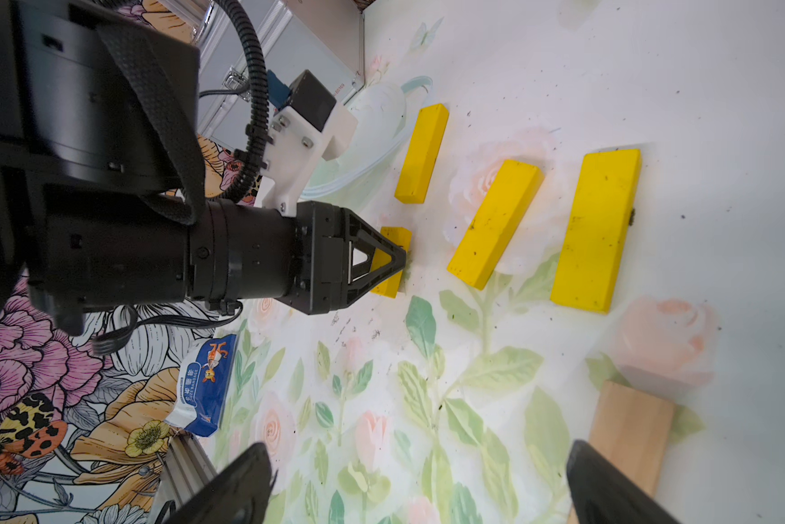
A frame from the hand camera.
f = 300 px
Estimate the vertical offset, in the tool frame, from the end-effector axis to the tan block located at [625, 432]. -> Down: 4.1 centimeters
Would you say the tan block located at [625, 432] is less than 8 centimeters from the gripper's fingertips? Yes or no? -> No
